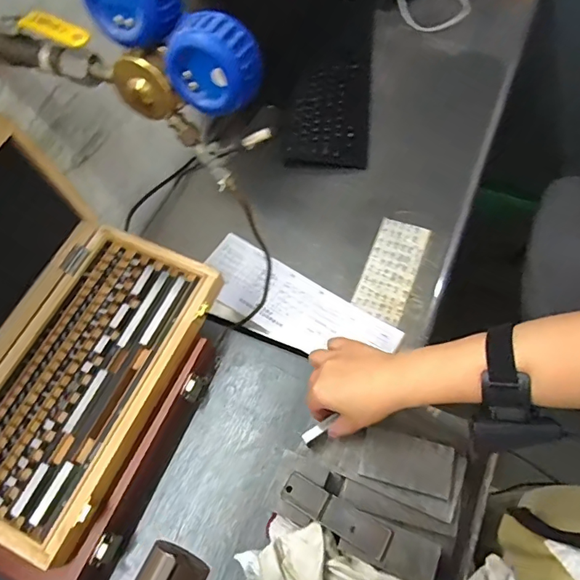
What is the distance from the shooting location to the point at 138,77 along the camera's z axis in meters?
0.370

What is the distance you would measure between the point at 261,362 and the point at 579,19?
1230mm

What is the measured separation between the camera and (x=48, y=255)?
0.631 meters

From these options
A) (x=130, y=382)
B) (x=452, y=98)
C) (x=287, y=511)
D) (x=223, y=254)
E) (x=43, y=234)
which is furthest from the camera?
(x=452, y=98)

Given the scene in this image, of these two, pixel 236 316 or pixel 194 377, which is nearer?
pixel 194 377

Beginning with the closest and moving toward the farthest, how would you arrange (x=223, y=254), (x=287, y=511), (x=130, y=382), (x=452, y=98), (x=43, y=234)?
(x=287, y=511), (x=130, y=382), (x=43, y=234), (x=223, y=254), (x=452, y=98)

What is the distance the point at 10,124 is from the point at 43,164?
47 millimetres

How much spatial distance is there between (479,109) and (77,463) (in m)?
1.159

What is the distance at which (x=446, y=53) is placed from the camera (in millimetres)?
1031

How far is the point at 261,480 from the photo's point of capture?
53.4 centimetres

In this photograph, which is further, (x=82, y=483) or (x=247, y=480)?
(x=247, y=480)

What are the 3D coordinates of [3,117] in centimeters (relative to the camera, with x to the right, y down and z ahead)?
(-27.9, -16.8, 45.6)

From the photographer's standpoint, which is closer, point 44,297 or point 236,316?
point 44,297

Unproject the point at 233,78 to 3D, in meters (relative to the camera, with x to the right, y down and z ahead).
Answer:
(-0.041, -0.153, 0.340)

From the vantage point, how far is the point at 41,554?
1.441 feet

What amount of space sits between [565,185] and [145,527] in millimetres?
1075

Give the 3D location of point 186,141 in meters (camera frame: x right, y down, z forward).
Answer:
(-0.091, -0.130, 0.411)

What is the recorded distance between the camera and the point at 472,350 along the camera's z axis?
39.3cm

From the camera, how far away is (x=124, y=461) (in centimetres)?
48.9

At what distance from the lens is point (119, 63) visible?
370mm

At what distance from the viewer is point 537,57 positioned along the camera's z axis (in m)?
1.329

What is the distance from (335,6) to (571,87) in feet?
2.792

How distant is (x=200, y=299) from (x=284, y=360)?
136 mm
